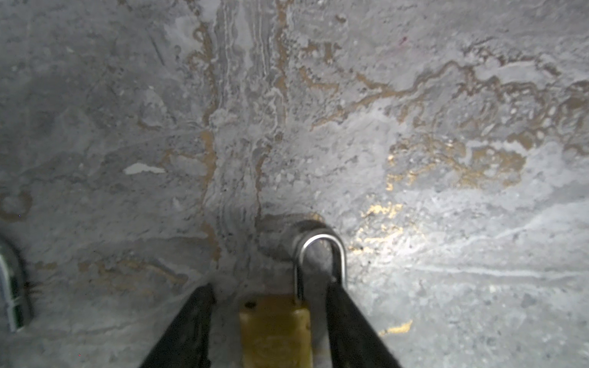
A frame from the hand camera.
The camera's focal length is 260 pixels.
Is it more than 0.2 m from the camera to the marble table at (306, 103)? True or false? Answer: false
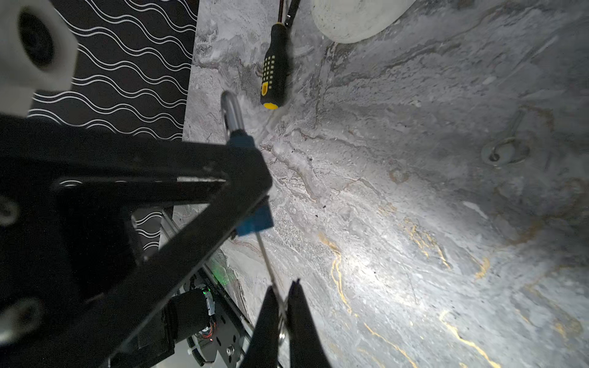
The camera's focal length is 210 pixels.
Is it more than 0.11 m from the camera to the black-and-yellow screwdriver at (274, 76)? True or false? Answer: true
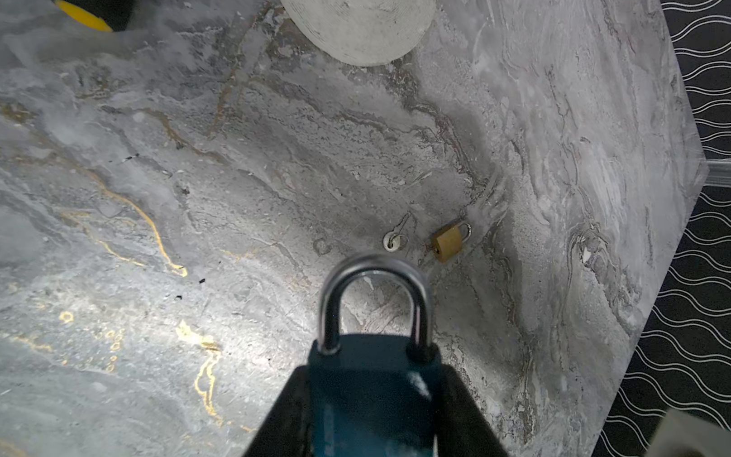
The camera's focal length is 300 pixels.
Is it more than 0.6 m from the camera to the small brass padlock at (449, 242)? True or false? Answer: false
